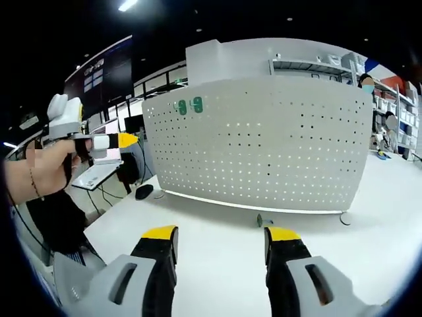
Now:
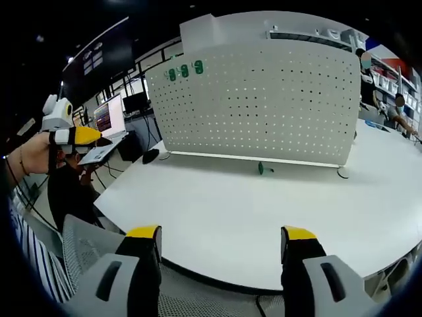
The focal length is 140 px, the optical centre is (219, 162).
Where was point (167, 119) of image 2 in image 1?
[162, 157]
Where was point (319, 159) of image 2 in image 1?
[322, 206]
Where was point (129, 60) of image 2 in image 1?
[128, 84]
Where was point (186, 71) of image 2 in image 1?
[184, 108]
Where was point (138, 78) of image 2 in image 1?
[141, 98]
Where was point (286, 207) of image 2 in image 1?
hidden
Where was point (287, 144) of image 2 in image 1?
[290, 193]
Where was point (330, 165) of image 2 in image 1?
[333, 211]
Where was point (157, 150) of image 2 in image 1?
[151, 186]
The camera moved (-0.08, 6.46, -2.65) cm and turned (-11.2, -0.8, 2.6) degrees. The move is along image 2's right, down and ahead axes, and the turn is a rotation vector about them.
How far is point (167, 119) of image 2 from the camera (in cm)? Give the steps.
Same point in image 1: (162, 157)
Lens distortion: too large to triangulate
Depth ≈ 49.5 cm
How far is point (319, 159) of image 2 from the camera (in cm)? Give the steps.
Same point in image 1: (322, 206)
Lens distortion: too large to triangulate
Depth ≈ 36.4 cm
